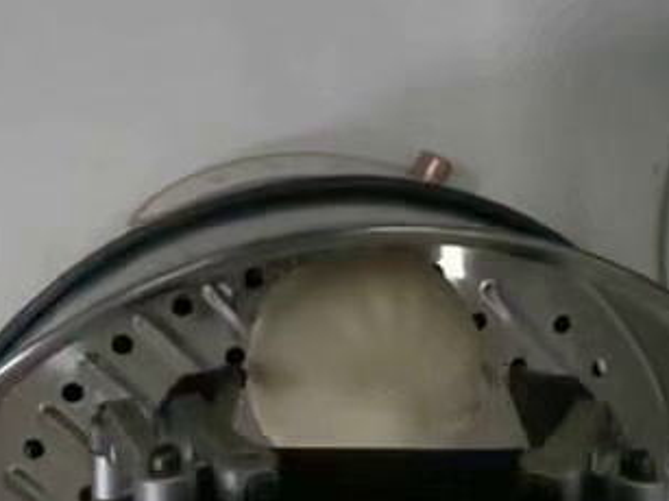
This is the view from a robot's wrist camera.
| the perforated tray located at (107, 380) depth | 238 mm |
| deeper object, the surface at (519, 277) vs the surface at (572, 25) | The surface at (572, 25) |
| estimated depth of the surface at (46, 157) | 356 mm |
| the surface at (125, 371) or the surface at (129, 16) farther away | The surface at (129, 16) |
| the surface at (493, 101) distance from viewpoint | 389 mm |
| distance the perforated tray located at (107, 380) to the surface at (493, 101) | 254 mm |
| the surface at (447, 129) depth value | 388 mm |
